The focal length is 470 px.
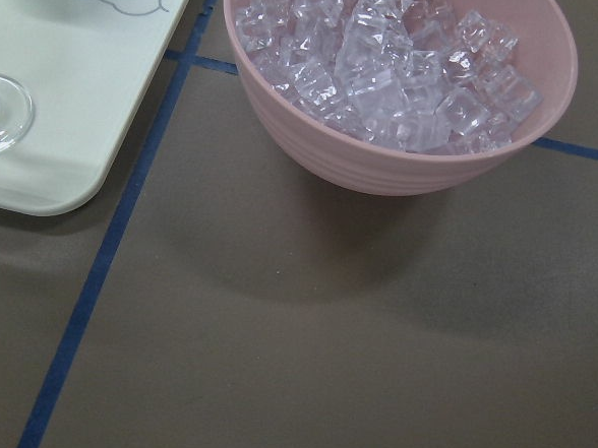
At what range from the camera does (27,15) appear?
35.4 centimetres

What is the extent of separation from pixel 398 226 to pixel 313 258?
63mm

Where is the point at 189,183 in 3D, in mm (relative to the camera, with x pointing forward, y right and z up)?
(309, -71, 27)

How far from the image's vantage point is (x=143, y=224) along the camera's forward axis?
0.29 metres

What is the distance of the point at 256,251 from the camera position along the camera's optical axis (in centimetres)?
29.3

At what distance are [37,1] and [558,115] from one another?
1.223 ft

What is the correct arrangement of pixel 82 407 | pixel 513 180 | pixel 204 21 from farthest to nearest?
pixel 204 21 > pixel 513 180 > pixel 82 407

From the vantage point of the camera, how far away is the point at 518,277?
30.8 cm

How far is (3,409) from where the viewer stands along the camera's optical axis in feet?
0.78

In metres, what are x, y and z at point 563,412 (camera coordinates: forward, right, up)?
(0.272, 0.154, -0.110)

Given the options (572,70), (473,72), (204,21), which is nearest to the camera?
(572,70)

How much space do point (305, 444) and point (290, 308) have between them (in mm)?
74

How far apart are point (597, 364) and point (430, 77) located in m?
0.20

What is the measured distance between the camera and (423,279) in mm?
299

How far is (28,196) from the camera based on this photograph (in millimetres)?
286

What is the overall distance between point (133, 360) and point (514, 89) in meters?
0.27

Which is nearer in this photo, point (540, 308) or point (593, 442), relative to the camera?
point (593, 442)

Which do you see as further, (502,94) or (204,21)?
(204,21)

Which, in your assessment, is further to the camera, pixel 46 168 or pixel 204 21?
pixel 204 21

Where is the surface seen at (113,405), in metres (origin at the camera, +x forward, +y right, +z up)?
(0.244, -0.096, -0.094)

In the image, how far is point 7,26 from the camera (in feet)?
1.14

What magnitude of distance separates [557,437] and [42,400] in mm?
280

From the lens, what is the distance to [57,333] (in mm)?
256
